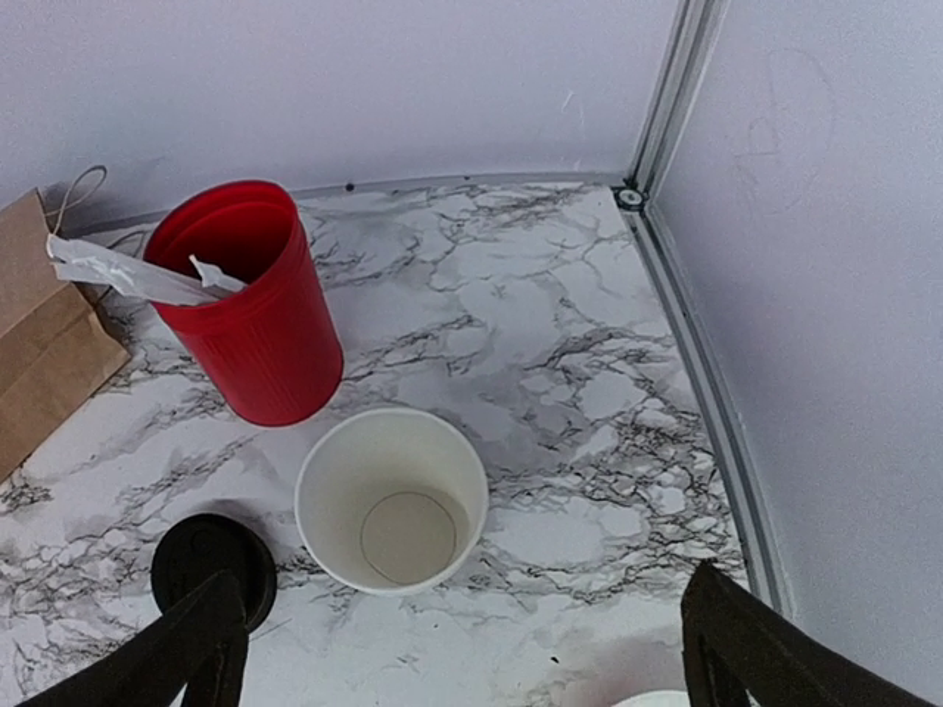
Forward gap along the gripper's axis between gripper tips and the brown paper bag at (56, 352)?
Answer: 0.238m.
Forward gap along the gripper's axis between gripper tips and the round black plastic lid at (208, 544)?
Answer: 0.146m.
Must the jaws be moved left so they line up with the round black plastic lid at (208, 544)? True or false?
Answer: True.
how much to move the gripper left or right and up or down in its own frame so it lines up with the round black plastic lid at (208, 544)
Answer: Left by 0.167m, down by 0.157m.
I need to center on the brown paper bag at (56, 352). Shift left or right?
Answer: Left.
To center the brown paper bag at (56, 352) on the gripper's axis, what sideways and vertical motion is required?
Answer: Left by 0.336m, down by 0.061m.
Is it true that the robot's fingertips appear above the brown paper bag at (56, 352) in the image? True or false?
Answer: False.
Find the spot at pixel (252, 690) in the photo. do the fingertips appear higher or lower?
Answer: Higher.
